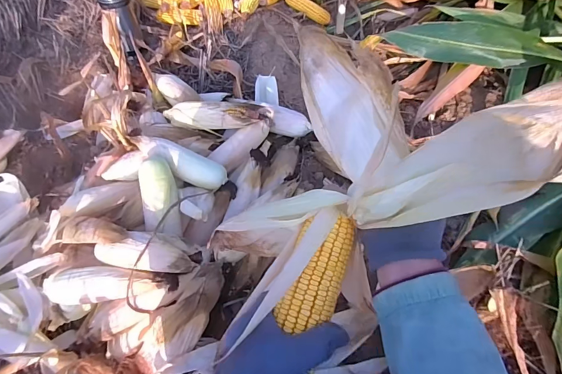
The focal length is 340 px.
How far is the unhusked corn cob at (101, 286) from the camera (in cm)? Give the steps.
Endpoints: (43, 292), (177, 278)
Actual span ≈ 24.6 cm
Span in pixels = √((177 − 43)² + (292 − 278)²) = 135 px
Distance = focal length × actual span ÷ span in pixels = 340 × 24.6 ÷ 135 = 62.0 cm
